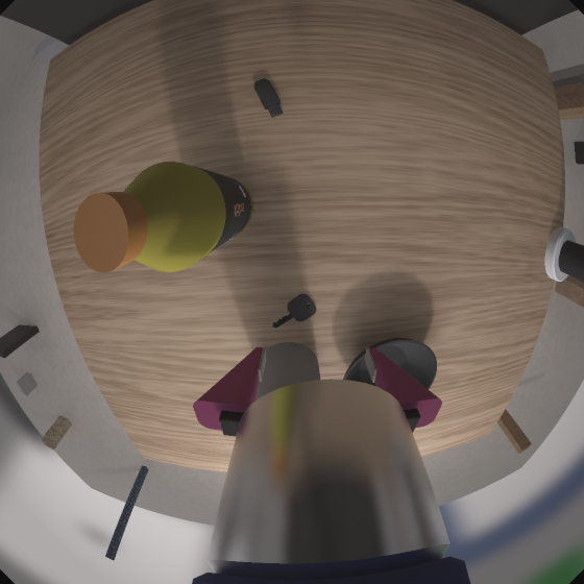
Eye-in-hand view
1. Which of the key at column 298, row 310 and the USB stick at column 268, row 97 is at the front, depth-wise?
USB stick
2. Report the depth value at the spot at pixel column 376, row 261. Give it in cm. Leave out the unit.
25.9
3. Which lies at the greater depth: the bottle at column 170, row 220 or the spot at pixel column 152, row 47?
spot at pixel column 152, row 47
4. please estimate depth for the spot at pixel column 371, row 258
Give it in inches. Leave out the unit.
10.1
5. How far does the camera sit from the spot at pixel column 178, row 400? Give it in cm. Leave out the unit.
33.7
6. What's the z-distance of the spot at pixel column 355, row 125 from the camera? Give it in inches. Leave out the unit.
8.2
